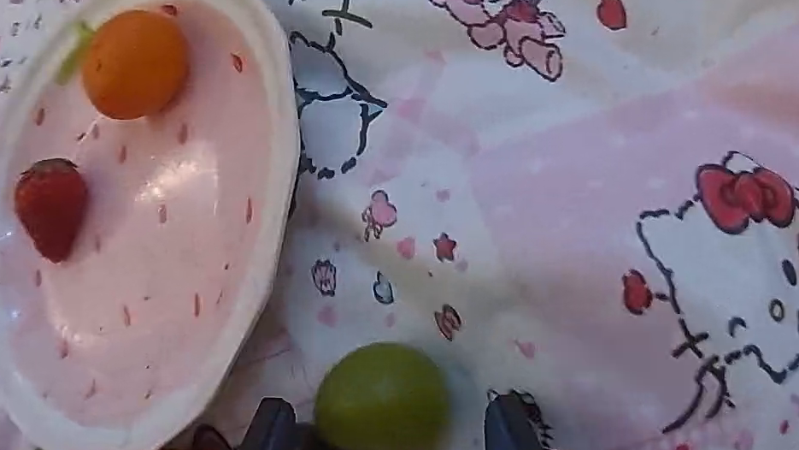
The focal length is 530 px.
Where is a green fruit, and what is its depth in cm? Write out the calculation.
Position in the image: (384, 401)
Edges: (327, 373), (442, 432)
Span in pixels = √((442 − 327)² + (432 − 373)²) = 129 px
Actual span ≈ 3.1 cm
Distance = focal length × actual span ÷ span in pixels = 530 × 3.1 ÷ 129 = 12.7 cm
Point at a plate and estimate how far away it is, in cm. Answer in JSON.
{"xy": [104, 351], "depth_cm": 19.1}
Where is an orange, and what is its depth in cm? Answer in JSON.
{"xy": [138, 53], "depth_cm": 16.3}
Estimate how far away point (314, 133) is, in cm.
15.1
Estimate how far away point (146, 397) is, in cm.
17.0
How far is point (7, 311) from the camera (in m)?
0.202
